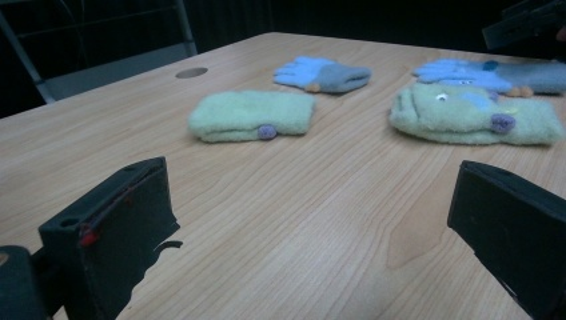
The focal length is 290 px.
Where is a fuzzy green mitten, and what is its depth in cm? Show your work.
Position in the image: (236, 116)
Opposite edges: (188, 118), (311, 113)
Span in pixels = √((311 − 188)² + (118 − 113)²) = 123 px
True span ≈ 11.0 cm
Distance from the camera = focal length × true span / span in pixels = 290 × 11.0 / 123 = 25.9 cm
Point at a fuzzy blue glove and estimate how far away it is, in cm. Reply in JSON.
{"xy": [515, 80], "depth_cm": 28.6}
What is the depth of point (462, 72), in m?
0.315
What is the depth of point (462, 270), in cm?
13.9
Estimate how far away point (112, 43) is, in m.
1.116
